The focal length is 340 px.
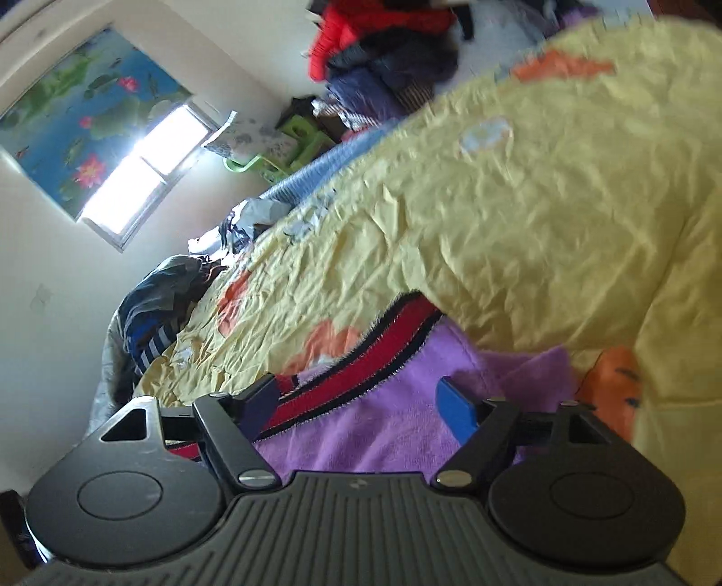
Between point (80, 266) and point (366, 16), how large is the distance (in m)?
2.033

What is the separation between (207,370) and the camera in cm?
42.1

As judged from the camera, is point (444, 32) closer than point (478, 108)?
No

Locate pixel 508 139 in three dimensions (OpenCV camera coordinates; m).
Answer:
(0.136, -0.146, 0.254)

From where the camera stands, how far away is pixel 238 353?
0.383 metres

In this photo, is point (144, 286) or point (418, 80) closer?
point (144, 286)

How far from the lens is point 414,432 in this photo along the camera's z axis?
0.511ft

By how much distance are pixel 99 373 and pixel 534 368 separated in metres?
2.276

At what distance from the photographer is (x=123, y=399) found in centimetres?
84.9

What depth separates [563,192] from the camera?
7.09 inches

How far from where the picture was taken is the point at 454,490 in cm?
5.4

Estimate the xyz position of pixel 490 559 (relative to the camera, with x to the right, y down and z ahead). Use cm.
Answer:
(2.0, 3.8, 3.5)

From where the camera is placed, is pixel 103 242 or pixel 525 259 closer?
pixel 525 259

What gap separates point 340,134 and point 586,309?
7.398 feet

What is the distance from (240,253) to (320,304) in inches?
19.27

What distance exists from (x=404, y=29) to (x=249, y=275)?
111.4 centimetres

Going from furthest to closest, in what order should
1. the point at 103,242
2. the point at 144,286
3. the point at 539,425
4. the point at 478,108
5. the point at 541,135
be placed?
the point at 103,242 > the point at 144,286 > the point at 478,108 > the point at 541,135 > the point at 539,425

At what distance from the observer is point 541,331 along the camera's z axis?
0.484ft

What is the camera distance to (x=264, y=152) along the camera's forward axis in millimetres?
1814

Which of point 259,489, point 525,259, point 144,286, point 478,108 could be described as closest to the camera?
point 259,489

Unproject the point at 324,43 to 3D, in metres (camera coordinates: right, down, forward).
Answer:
(-0.133, -1.077, 1.082)

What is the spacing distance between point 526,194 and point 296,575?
0.240 metres

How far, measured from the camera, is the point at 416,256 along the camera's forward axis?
0.250 meters
